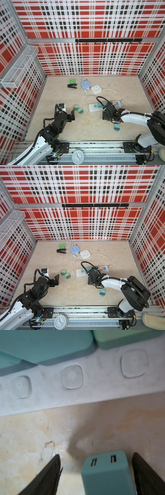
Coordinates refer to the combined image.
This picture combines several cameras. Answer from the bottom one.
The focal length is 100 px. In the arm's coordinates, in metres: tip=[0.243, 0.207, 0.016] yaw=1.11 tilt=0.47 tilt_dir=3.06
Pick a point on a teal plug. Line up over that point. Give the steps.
Teal plug: pixel (106, 475)
Spot straight below the gripper: (93, 460)
Gap right in the picture ≈ 0.013 m
Gap up in the picture ≈ -0.002 m
Picture right, in the arm's axes = (cos(yaw), sin(yaw)) = (cos(1.11), sin(1.11)) = (0.445, 0.896)
Picture up, in the arm's axes = (-sin(yaw), cos(yaw)) = (-0.896, 0.445)
Move = gap right × picture right + gap up × picture up = 0.013 × (0.445, 0.896) + (-0.002) × (-0.896, 0.445) = (0.008, 0.011) m
Target = tip + move = (0.243, 0.207) + (0.008, 0.011) = (0.251, 0.218) m
Distance to move = √(0.008² + 0.011²) = 0.014 m
Lined up to begin with (within 0.02 m)? 0.014 < 0.02, so yes
